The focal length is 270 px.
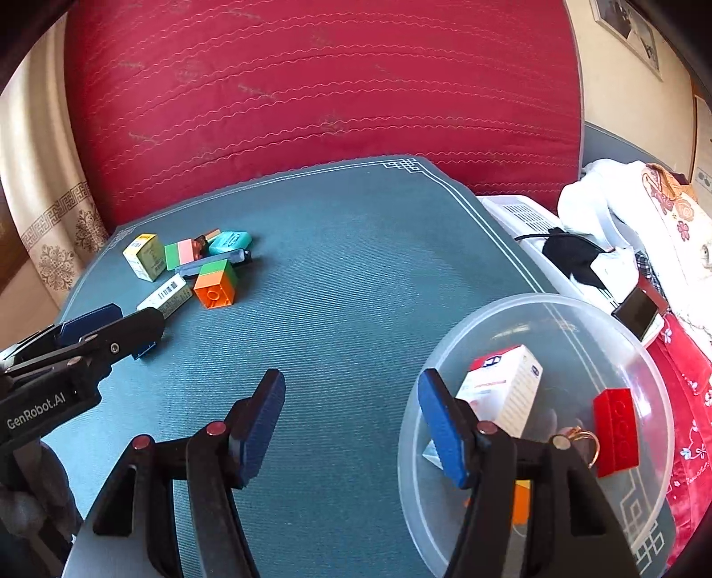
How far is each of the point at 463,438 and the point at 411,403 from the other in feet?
0.239

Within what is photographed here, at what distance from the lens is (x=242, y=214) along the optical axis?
0.402 metres

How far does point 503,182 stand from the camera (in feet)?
2.224

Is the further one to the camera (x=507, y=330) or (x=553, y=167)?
(x=553, y=167)

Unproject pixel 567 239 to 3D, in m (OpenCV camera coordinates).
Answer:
(0.446, -0.134, 0.419)

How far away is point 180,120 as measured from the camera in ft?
1.441

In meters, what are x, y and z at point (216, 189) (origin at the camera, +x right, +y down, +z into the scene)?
(-0.325, -0.281, 0.567)

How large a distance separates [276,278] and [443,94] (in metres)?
0.636

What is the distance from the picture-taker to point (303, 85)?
1.510ft

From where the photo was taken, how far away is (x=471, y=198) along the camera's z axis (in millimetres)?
363

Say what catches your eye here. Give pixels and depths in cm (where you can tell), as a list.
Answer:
- white box (507, 391): 11.8 cm
- clear bowl (571, 355)
- red brick (616, 431)

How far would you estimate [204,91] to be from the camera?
0.414 m

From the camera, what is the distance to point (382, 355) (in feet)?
0.667

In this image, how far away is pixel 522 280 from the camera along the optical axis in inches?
9.54

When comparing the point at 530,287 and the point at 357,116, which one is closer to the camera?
the point at 530,287

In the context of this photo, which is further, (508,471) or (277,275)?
(277,275)

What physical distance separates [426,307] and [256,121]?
0.565m

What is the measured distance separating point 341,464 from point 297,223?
29.8 centimetres
